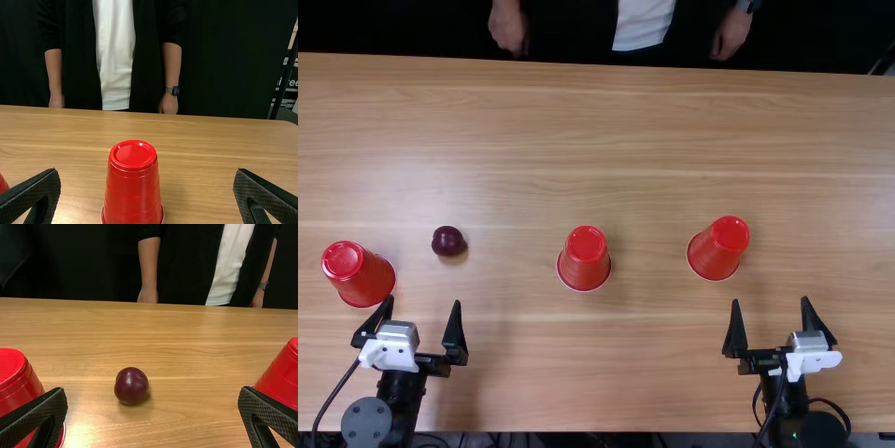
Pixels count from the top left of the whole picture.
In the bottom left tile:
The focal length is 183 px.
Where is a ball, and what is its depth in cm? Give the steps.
Position in the image: (131, 385)
Edges: (131, 366), (131, 405)
Span in the image = 405 - 366 = 39 px
Real span ≈ 5.3 cm
Depth = focal length * real span / span in the image = 183 * 5.3 / 39 = 24.9 cm
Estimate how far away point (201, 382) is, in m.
0.32
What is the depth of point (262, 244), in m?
0.61
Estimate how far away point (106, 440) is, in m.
0.22
